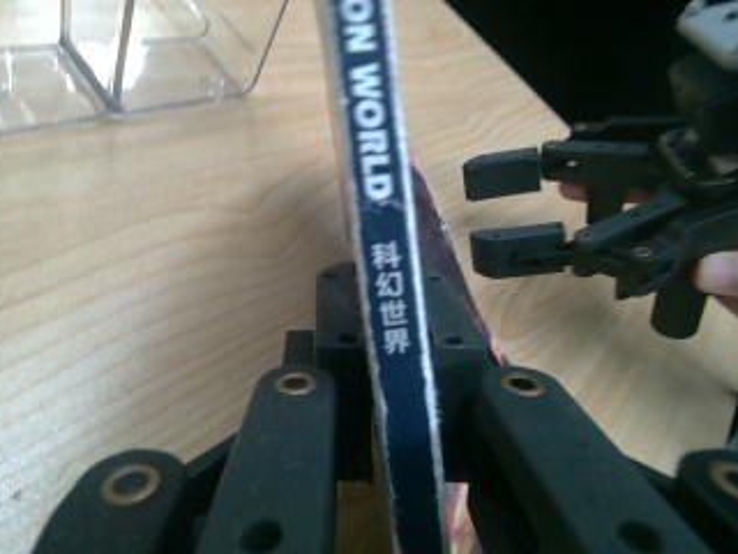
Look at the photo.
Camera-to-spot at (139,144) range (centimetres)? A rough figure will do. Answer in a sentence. It's roughly 22 centimeters from the lens.
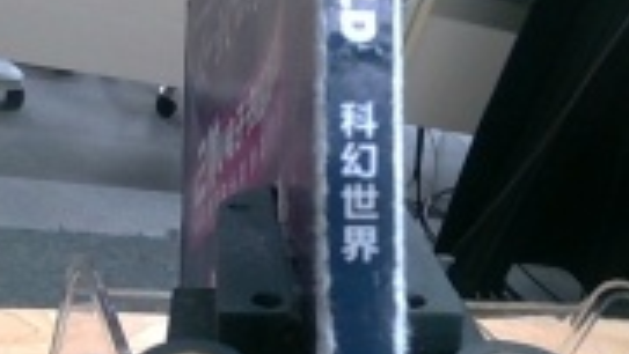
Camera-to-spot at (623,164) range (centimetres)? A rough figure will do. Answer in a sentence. It's roughly 161 centimeters from the lens.
